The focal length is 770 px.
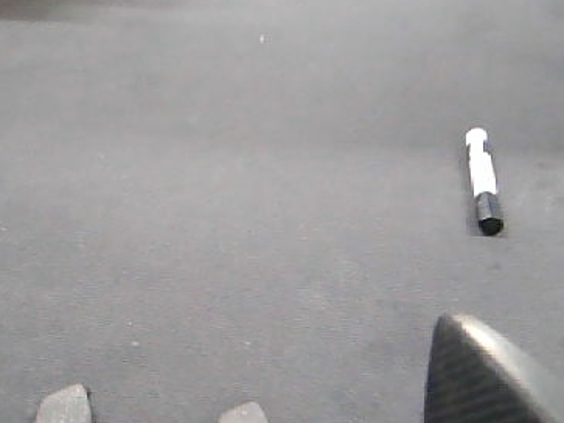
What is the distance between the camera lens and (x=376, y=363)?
1.576 ft

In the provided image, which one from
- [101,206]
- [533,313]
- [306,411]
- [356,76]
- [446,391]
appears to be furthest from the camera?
[356,76]

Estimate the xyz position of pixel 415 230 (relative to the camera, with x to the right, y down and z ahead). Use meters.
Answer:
(0.099, 0.014, 0.593)

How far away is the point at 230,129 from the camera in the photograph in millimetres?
721

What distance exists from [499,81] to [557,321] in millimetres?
362

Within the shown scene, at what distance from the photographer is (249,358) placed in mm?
481

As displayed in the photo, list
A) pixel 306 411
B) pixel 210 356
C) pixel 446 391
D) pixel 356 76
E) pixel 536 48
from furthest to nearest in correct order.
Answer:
pixel 536 48, pixel 356 76, pixel 210 356, pixel 306 411, pixel 446 391

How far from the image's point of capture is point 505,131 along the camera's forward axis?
72.2cm

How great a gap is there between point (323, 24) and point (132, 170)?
1.262ft

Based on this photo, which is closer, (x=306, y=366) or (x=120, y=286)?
(x=306, y=366)

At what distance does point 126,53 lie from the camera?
0.869 metres

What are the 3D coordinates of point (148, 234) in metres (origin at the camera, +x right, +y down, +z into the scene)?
(-0.103, 0.018, 0.584)

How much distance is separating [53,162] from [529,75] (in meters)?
0.490

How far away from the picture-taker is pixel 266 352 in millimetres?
485

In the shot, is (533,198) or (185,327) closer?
(185,327)

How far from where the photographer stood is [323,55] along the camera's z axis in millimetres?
866

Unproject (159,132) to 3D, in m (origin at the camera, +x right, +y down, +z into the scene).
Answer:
(-0.116, -0.074, 0.716)

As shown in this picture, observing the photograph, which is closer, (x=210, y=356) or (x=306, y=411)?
(x=306, y=411)

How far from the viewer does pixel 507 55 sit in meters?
0.866

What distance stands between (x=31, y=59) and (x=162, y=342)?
19.32 inches

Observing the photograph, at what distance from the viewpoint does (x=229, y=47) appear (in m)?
0.882

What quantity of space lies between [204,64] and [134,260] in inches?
13.83

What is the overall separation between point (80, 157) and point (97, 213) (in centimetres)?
9.3
